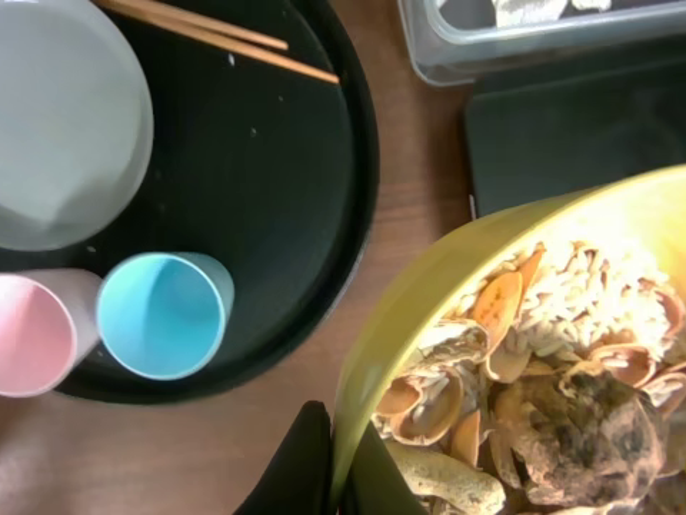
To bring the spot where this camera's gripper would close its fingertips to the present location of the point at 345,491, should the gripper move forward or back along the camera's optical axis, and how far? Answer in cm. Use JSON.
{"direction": "back", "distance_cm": 2.5}

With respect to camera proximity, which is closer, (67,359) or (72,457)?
(67,359)

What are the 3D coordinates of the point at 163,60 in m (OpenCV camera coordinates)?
(-0.131, -0.143, 0.333)

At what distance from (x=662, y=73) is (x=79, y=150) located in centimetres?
43.9

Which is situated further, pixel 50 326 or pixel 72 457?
pixel 72 457

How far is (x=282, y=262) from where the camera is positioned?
0.357m

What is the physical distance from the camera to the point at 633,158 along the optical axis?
1.171 ft

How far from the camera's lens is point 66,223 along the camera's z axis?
1.123 feet

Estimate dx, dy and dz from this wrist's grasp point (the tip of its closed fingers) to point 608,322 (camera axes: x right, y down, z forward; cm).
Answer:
(6.3, -2.0, 1.3)

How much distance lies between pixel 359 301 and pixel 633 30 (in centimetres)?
25.6

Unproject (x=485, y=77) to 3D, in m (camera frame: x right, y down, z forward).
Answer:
(0.102, -0.129, 0.334)

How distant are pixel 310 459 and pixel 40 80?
1.224ft

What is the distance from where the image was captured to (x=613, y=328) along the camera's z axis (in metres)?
0.108

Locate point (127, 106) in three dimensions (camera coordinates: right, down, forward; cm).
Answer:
(-15.7, -11.0, 33.4)

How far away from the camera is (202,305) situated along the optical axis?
349mm

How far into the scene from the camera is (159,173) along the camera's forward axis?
0.344 metres

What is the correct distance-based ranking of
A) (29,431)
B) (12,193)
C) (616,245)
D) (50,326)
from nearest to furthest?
(616,245) → (50,326) → (12,193) → (29,431)

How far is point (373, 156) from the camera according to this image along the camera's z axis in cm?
33.4

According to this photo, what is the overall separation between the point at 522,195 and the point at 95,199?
324 millimetres

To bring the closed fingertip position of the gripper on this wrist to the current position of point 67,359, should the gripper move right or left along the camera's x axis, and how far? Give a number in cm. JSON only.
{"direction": "left", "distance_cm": 16.7}

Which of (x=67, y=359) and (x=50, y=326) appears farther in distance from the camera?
(x=50, y=326)

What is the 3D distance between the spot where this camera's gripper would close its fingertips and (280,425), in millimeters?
307

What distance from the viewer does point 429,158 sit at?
354 mm

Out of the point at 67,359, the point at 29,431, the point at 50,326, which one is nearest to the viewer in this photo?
the point at 67,359

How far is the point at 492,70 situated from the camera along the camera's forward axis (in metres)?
0.331

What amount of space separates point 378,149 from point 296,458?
0.288 m

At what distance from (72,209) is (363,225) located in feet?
0.720
